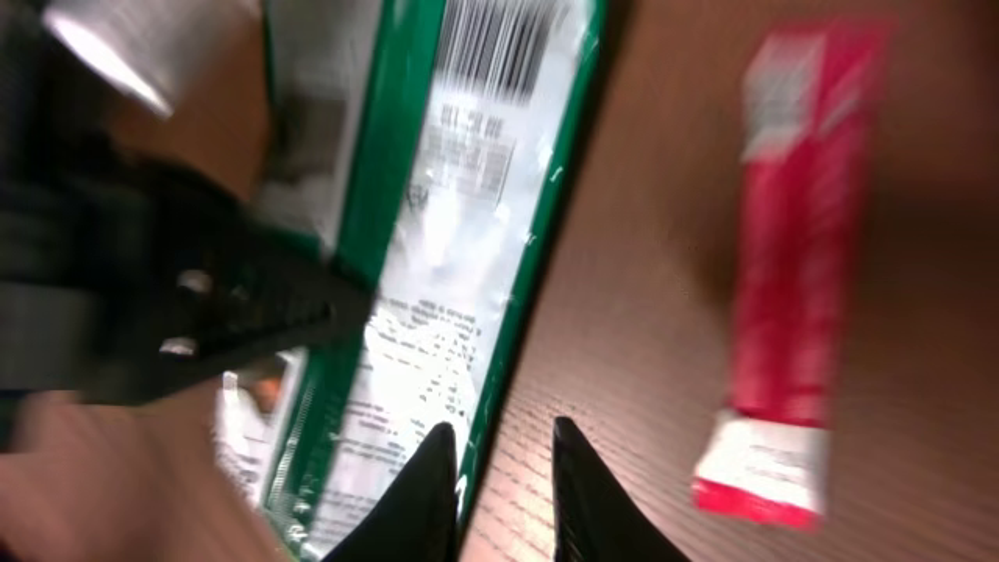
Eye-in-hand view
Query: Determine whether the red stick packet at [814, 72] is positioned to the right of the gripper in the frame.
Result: yes
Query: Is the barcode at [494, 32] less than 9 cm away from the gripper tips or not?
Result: no
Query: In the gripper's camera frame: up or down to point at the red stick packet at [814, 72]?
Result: up
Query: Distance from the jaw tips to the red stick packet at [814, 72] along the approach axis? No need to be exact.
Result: 9 cm
